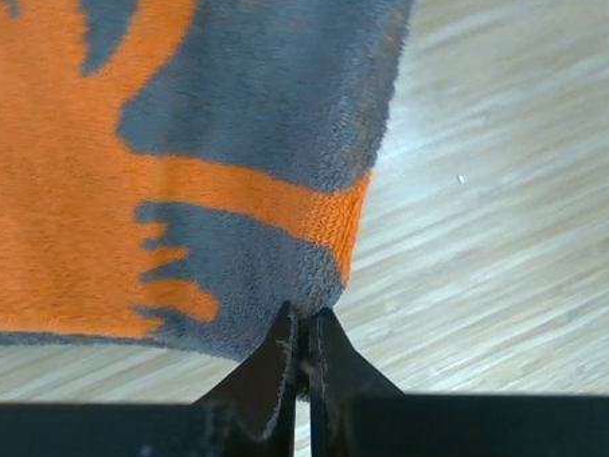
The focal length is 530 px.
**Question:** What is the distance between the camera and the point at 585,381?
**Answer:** I'd say 24.7 cm.

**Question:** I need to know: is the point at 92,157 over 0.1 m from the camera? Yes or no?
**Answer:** yes

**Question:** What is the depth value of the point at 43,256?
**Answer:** Approximately 16.1 cm.

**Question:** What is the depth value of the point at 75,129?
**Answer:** 15.6 cm or so.

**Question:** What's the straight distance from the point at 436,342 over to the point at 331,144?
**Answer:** They're about 11.8 cm apart.

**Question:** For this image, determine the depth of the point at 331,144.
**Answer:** Depth: 13.9 cm.

